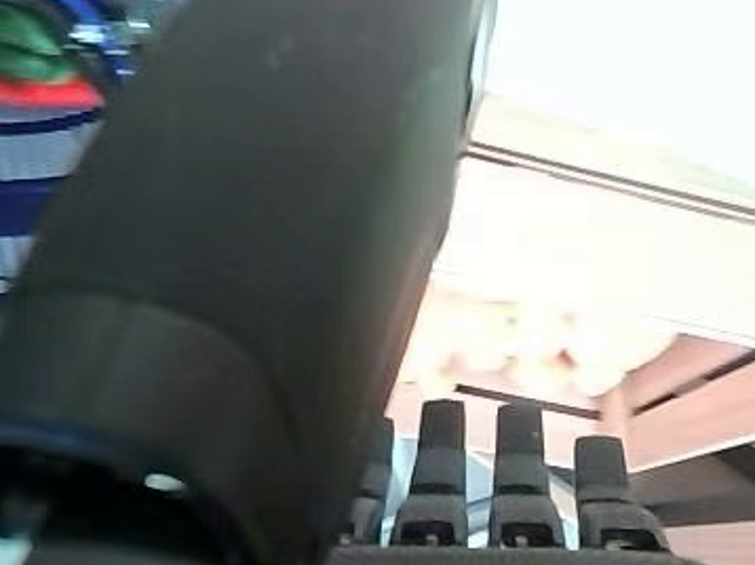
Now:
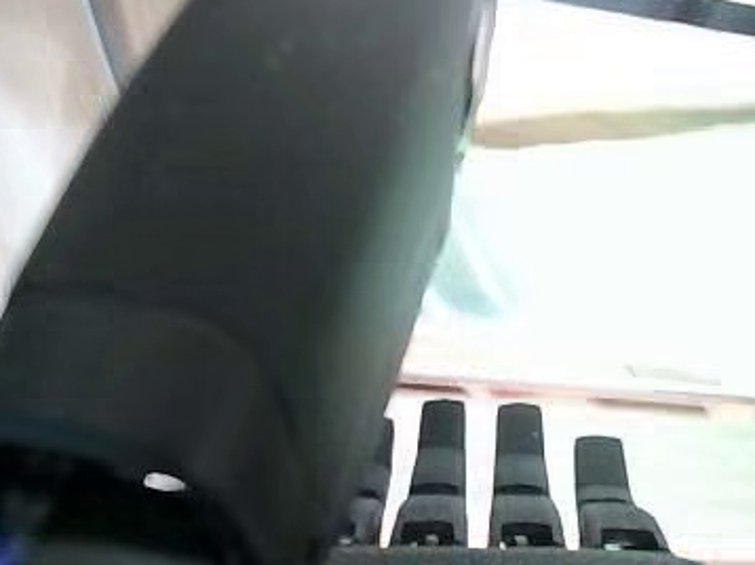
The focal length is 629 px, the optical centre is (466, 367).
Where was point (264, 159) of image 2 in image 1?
on the gripper
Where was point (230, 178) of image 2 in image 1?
on the gripper
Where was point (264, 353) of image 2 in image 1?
on the gripper
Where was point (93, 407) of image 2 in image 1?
on the gripper
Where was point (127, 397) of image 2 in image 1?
on the gripper
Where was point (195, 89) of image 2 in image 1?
on the gripper
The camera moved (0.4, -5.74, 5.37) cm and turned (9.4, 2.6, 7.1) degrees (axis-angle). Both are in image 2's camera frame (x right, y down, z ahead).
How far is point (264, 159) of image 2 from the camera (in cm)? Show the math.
In image 1: it moves with the camera, so can't triangulate
Estimated depth ~ 6.0 cm
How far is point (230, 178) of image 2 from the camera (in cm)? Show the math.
In image 1: it moves with the camera, so can't triangulate
Estimated depth ~ 5.8 cm
